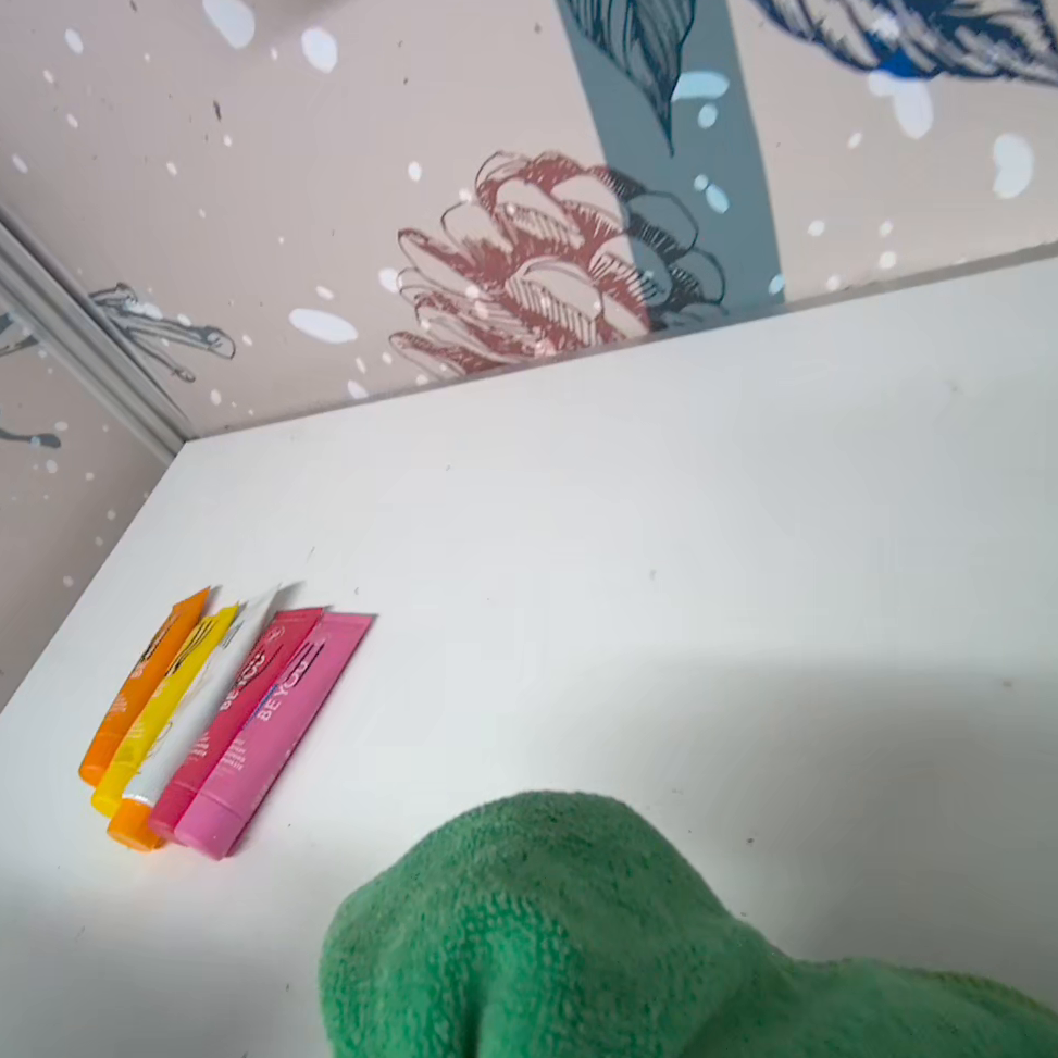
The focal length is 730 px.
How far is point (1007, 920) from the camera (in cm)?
21.1
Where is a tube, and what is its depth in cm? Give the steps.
Position in the image: (209, 831)
Opposite edges: (196, 849), (351, 614)
Size in pixels = √((351 − 196)² + (849 − 614)²) = 282 px
Real size ≈ 14.8 cm
Depth = focal length × real size / size in pixels = 730 × 14.8 / 282 = 38.3 cm
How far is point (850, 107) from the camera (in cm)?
36.9
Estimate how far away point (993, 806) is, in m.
0.227
